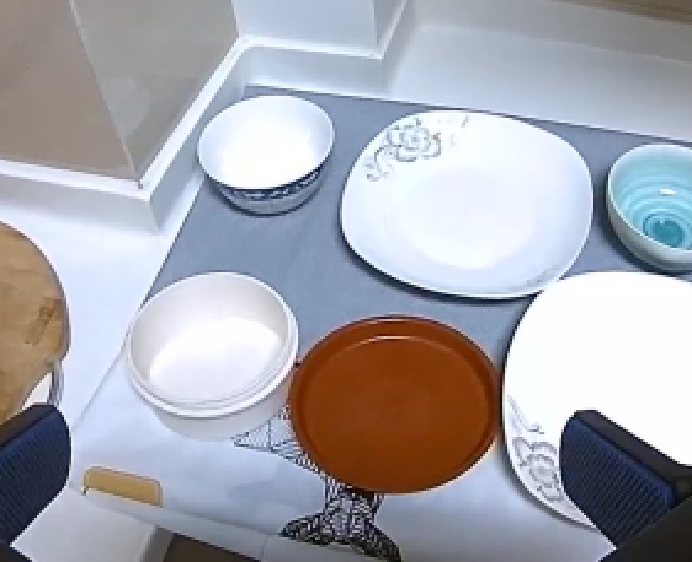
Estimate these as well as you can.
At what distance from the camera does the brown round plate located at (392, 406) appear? 53.8cm
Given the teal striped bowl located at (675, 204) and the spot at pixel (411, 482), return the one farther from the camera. The teal striped bowl located at (675, 204)
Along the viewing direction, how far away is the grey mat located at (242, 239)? 65.1cm
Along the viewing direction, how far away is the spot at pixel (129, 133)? 60.2cm
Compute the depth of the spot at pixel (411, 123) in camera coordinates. 68.6cm
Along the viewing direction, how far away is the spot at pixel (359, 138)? 71.2cm
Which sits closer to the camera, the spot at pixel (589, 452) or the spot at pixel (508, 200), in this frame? The spot at pixel (589, 452)
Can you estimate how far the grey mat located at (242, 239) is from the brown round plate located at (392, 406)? 20.8cm
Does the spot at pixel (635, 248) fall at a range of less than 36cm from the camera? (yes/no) No
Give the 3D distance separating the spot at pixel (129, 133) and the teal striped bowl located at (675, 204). 47.5cm
